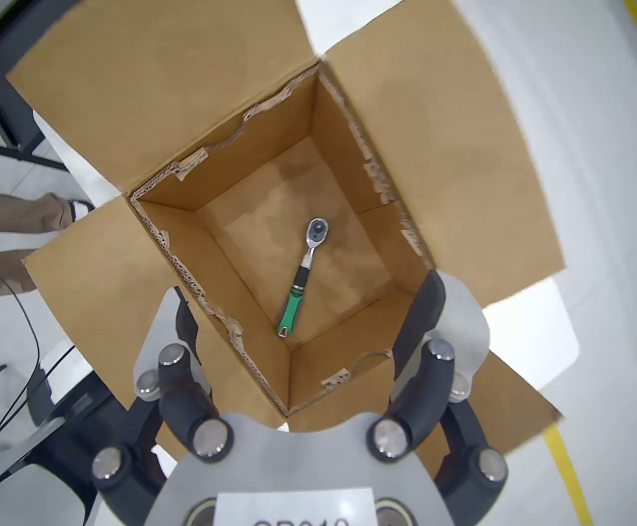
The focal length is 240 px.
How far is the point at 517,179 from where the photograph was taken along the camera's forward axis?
0.753ft

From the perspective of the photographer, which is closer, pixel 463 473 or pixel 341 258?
pixel 463 473

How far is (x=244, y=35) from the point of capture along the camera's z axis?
0.198 m

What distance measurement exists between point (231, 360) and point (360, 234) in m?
0.265

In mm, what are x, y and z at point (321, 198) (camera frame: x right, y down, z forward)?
(12, -101, 389)

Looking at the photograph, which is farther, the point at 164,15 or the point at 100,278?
the point at 100,278

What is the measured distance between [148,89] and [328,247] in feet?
0.965

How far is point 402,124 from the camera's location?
0.751 feet

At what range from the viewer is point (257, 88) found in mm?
223

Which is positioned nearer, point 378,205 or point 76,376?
point 378,205

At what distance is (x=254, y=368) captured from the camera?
0.275 meters

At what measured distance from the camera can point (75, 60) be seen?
172 millimetres

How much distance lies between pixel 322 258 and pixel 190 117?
0.858 ft

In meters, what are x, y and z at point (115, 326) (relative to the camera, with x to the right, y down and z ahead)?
(-0.197, 0.064, 0.232)

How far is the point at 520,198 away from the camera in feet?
0.765

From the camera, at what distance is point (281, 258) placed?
40.0 cm

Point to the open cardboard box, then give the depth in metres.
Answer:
(423, 124), 0.227 metres

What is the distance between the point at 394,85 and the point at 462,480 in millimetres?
282
